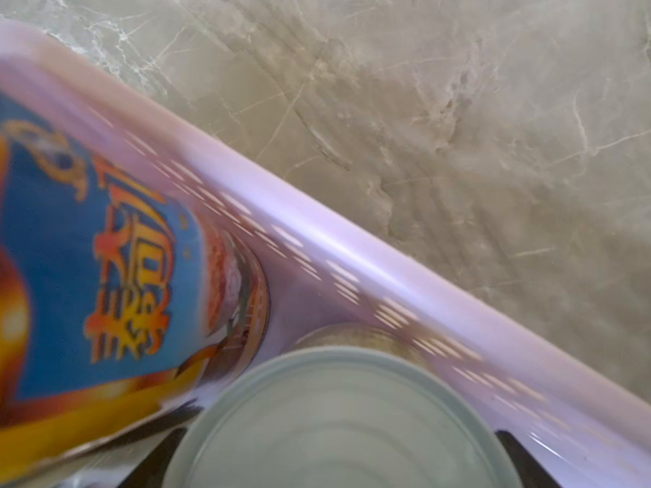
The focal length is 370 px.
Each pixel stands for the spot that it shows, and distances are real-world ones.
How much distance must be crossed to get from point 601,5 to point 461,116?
84 millimetres

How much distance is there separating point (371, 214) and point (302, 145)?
4.3 cm

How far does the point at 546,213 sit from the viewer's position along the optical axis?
150 millimetres

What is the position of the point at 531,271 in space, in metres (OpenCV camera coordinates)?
(0.082, 0.010, 0.146)

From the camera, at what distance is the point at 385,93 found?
0.17m

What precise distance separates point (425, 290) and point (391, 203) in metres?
0.09

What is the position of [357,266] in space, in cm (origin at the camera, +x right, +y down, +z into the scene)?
(0.6, 0.4, 7.0)

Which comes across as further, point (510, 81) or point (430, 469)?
point (510, 81)

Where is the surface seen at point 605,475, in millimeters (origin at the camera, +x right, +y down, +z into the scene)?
(96, 74, 125)

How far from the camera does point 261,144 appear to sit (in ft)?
0.55

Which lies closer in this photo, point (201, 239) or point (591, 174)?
point (201, 239)

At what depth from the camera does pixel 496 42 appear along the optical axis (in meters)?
0.17

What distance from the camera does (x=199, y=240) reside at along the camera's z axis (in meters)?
0.09

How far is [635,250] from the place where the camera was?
0.473ft

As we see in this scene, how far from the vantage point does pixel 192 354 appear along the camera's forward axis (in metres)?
0.09

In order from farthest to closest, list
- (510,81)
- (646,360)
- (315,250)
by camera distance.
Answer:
(510,81)
(646,360)
(315,250)

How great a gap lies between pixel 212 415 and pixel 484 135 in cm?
14.4

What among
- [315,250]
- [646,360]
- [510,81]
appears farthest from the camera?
[510,81]

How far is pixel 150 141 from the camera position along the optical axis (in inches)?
3.13

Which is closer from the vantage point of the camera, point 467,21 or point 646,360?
point 646,360

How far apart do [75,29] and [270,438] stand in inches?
8.25

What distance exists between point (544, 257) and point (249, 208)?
0.413ft

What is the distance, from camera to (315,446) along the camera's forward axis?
0.259ft
